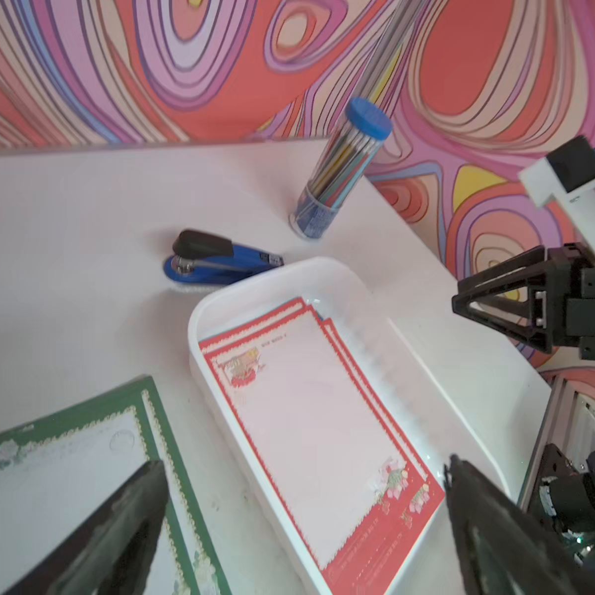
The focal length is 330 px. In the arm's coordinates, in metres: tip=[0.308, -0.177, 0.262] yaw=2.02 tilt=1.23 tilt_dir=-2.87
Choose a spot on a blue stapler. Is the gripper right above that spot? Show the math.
Blue stapler: pixel (208, 261)
Spot straight below the gripper: (166, 557)
Gap right in the picture ≈ -0.026 m (measured parallel to the ground, though from here the point appears right of the landing spot)
Gap up in the picture ≈ 0.267 m
Picture right, in the arm's axes = (cos(yaw), sin(yaw)) = (cos(2.02), sin(2.02)) = (-0.434, 0.901)
Picture up, in the arm's axes = (-sin(yaw), cos(yaw)) = (-0.901, -0.434)
Move = gap right * picture right + gap up * picture up = -0.026 * (-0.434, 0.901) + 0.267 * (-0.901, -0.434) = (-0.229, -0.139) m
New position = tip + move = (0.308, -0.177) + (-0.229, -0.139) = (0.079, -0.316) m
Length of the move = sqrt((-0.229)^2 + (-0.139)^2) = 0.268 m
Lined up (within 0.02 m)? 0.268 >= 0.02, so no
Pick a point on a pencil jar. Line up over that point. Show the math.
Pencil jar: pixel (356, 141)
Spot straight below the gripper: (166, 557)
Gap right in the picture ≈ 0.111 m
Gap up in the picture ≈ 0.410 m
Picture right, in the arm's axes = (cos(yaw), sin(yaw)) = (cos(2.02), sin(2.02)) = (-0.434, 0.901)
Picture up, in the arm's axes = (-sin(yaw), cos(yaw)) = (-0.901, -0.434)
Move = gap right * picture right + gap up * picture up = 0.111 * (-0.434, 0.901) + 0.410 * (-0.901, -0.434) = (-0.418, -0.078) m
New position = tip + move = (0.308, -0.177) + (-0.418, -0.078) = (-0.110, -0.255) m
Length of the move = sqrt((-0.418)^2 + (-0.078)^2) = 0.425 m
Lined up to begin with (within 0.02 m)? 0.425 >= 0.02, so no
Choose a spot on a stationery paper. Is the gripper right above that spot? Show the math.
Stationery paper: pixel (339, 459)
Spot straight below the gripper: (166, 557)
Gap right in the picture ≈ 0.164 m
Gap up in the picture ≈ 0.087 m
Picture right, in the arm's axes = (cos(yaw), sin(yaw)) = (cos(2.02), sin(2.02)) = (-0.434, 0.901)
Picture up, in the arm's axes = (-sin(yaw), cos(yaw)) = (-0.901, -0.434)
Move = gap right * picture right + gap up * picture up = 0.164 * (-0.434, 0.901) + 0.087 * (-0.901, -0.434) = (-0.150, 0.110) m
New position = tip + move = (0.308, -0.177) + (-0.150, 0.110) = (0.158, -0.067) m
Length of the move = sqrt((-0.150)^2 + 0.110^2) = 0.186 m
Lined up (within 0.02 m)? 0.186 >= 0.02, so no
